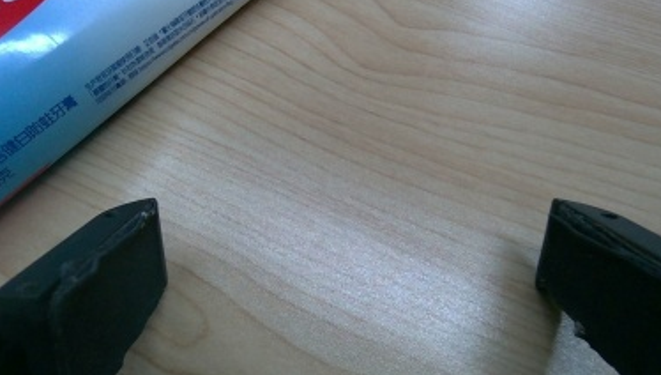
Q: Given the spot at pixel 147,368 and the spot at pixel 167,142, return the one closer to the camera.
A: spot at pixel 147,368
Q: Report the point-to-point distance between the toothpaste tube @ 48,59 and the spot at pixel 147,368. (in inches) Digits only.
A: 3.1
Q: Depth of the toothpaste tube @ 48,59 from the viewer? (in inches) Digits only.
A: 3.6
Q: What's the spatial distance between the spot at pixel 577,349 and the spot at pixel 338,299? (in inches) Digits only.
A: 2.3
Q: The spot at pixel 338,299: more than 5.1 in from the lens or not? Return a boolean.
A: False
Q: Camera-to-spot at pixel 170,372 range? (in inches) Digits only.
A: 3.4
